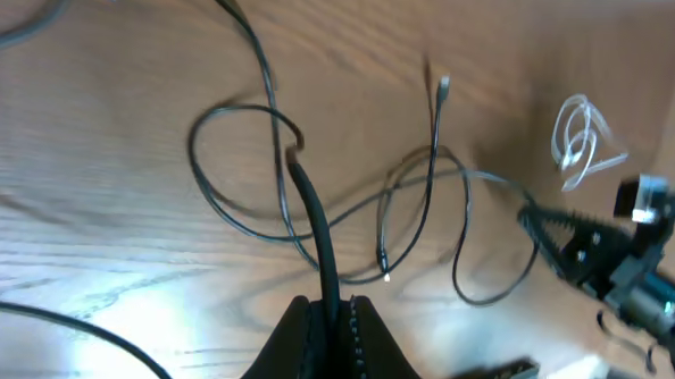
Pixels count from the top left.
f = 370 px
Prompt: Need the closer of the spot at pixel (636, 262) and the spot at pixel (518, 285) to the camera. Tell me briefly.
Response: the spot at pixel (636, 262)

Prompt: How far do you reckon the spot at pixel (518, 285) is from the spot at pixel (526, 328), in meters? Tell me briefly.
Response: Somewhere around 0.101 m.

Prompt: distance the spot at pixel (636, 262) and the spot at pixel (349, 182)
Answer in meters. Tell me briefly.
Response: 0.263 m or so.

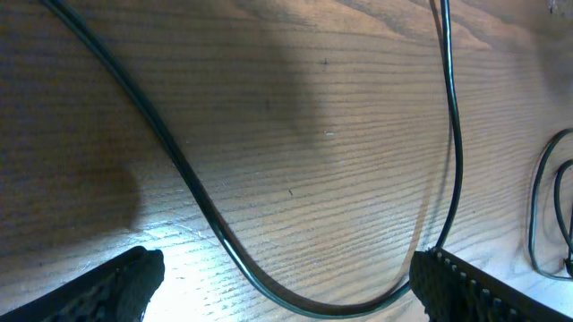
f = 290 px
Prompt: Need the closer of the spot at pixel (69, 139) and the spot at pixel (226, 63) to the camera. Tell me briefly.
Response: the spot at pixel (69, 139)

Prompt: How far do you reckon the spot at pixel (281, 101) is from the spot at pixel (0, 244), in meters? Tell me briefly.
Response: Somewhere around 0.112 m.

Prompt: distance the spot at pixel (212, 194) and the spot at pixel (69, 139)
Answer in meters. Tell me briefly.
Response: 0.054 m or so.

